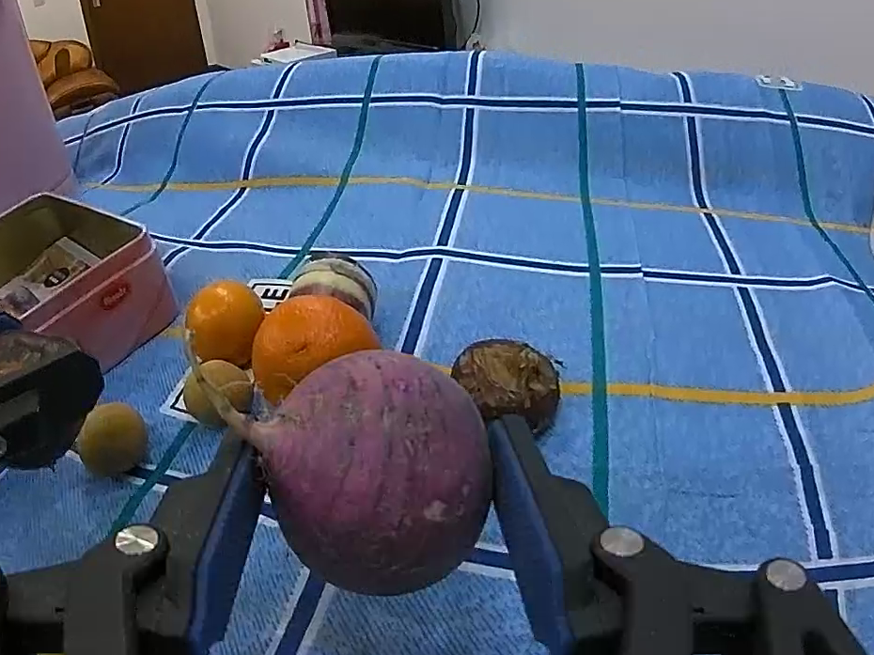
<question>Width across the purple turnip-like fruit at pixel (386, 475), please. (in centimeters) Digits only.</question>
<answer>4.3</answer>
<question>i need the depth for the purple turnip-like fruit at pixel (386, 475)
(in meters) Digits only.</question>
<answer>0.094</answer>
